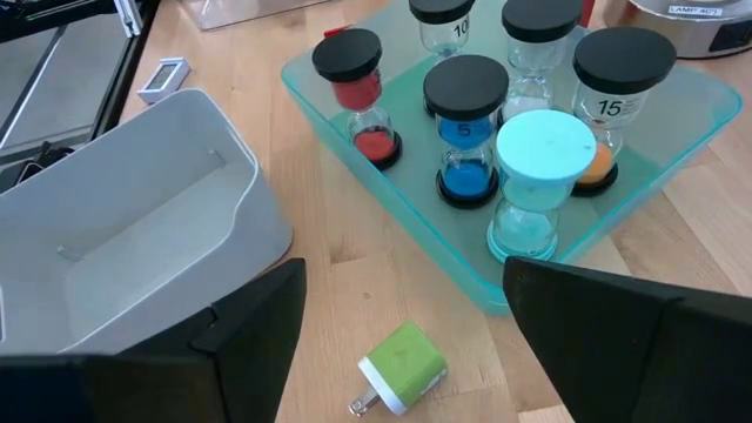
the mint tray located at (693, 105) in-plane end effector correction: right by 182 mm / up by 35 mm
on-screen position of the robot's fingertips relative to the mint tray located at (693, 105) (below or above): below
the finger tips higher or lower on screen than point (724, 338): higher
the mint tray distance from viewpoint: 228 mm
